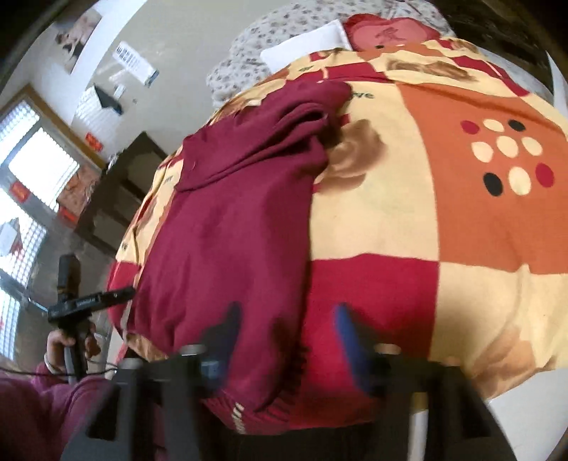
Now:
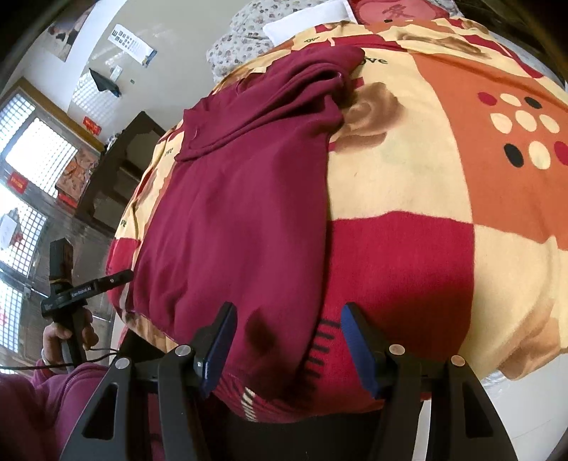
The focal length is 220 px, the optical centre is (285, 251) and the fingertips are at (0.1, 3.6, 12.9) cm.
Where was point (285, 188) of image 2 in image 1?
[271, 230]
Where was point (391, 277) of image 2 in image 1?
[359, 311]
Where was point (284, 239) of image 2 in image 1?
[269, 277]
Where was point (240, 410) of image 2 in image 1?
[231, 423]
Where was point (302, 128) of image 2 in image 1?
[290, 168]
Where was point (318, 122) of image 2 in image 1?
[304, 163]
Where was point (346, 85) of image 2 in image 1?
[331, 125]
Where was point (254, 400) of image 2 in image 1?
[243, 413]
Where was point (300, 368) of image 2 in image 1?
[280, 387]
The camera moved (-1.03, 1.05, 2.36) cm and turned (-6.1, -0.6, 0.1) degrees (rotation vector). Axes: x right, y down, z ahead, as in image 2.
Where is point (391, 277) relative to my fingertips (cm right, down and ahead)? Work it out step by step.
Match in image 1: (359, 311)
Lens distortion: too large to triangulate
Depth by eye ≈ 11.5 cm
Right of the camera ≈ 6.1 cm
Down from the camera ≈ 1.5 cm
From the fingertips = (right, down, depth) − fingertips = (6.1, 1.5, 11.5) − (0.1, 3.6, 12.9) = (6.0, -2.1, -1.4) cm
If I closed now, would that point be between the fingertips? no
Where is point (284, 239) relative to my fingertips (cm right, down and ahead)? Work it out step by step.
Match in image 1: (269, 277)
Lens distortion: small
Without the rotation = (269, 277) rotated by (6.1, 0.6, -0.1) degrees = (271, 253)
Shift in y = 253 − 239 = 14 px
Pixels from centre = 253 − 251 = 2 px
Depth = (focal length × move down − pixels from centre × move ahead) / shift = (220 × 1.05 − 2 × 2.36) / 14 = (231 − 4.72) / 14 = 226.28 / 14 = 16.2 cm
Right of the camera = (x − centre x) × depth / focal length = (284 − 285) × 16.2 / 220 = -0.1 cm
Down from the camera = (y − centre y) × depth / focal length = (239 − 251) × 16.2 / 220 = -0.9 cm
From the fingertips = (right, down, depth) − fingertips = (-0.1, -0.9, 16.2) − (0.1, 3.6, 12.9) = (-0.2, -4.5, 3.3) cm
If I closed now, would that point be between the fingertips? no
